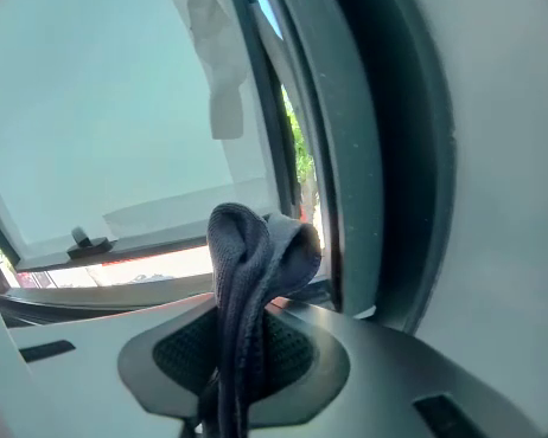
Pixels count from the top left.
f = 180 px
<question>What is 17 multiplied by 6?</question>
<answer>17 multiplied by 6 is 102.</answer>
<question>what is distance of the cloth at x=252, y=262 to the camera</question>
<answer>approx. 8.7 centimeters</answer>
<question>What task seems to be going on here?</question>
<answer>Probably wiping a window</answer>
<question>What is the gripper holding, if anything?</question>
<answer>It is holding a folded dark grey cloth.</answer>
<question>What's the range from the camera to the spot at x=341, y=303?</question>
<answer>approx. 12.3 centimeters</answer>
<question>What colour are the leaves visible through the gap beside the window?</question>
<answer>Bright green</answer>
